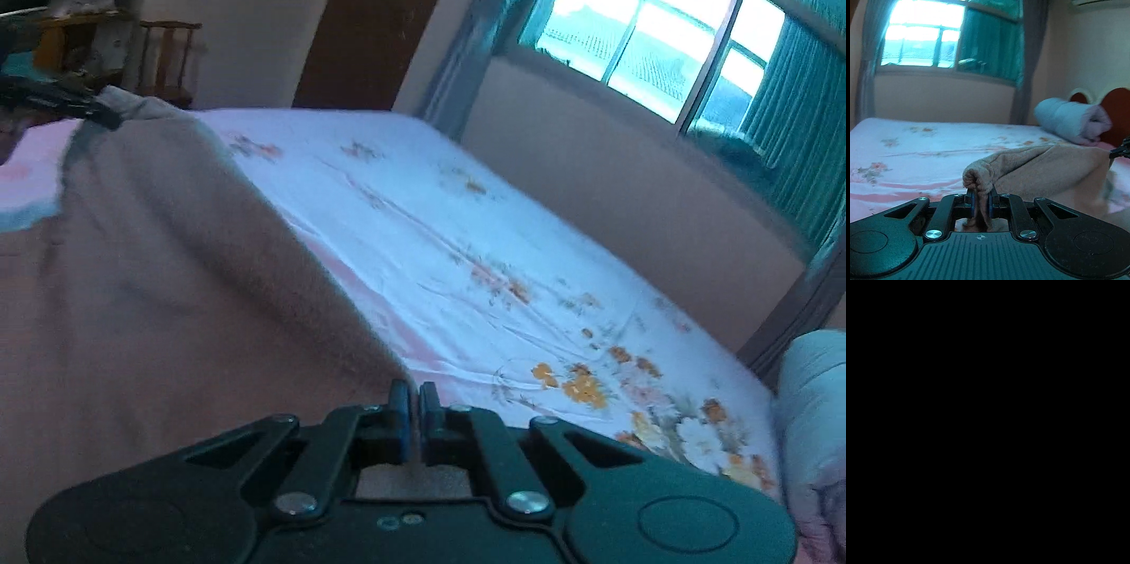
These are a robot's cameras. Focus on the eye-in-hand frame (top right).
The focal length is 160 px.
1. Does the rolled light blue blanket @ (1067, 118) lie beyond 70 centimeters of the camera? Yes or no?
yes
2. Need to know if the spot at (1054, 137) is further from the camera than the spot at (1021, 43). Yes or no?
no
3. Could you tell me how far apart the spot at (1097, 122) and the rolled light blue blanket @ (1067, 118) really are, in centimeters? Roughly is fine.
about 28 centimeters
4. What's the distance to the spot at (888, 29) from the camera position, in centimeters? Roughly is fine.
about 110 centimeters
5. How far is the spot at (1054, 137) away from the spot at (896, 78), in centimeters? Roughly is fine.
about 143 centimeters
6. Distance from camera: which is greater, the spot at (1097, 122) or the spot at (1031, 41)?
the spot at (1031, 41)
7. I'd like to know the distance between the spot at (1021, 43) and the spot at (888, 29). Report lengths in centimeters. Roughly is fine.
about 147 centimeters
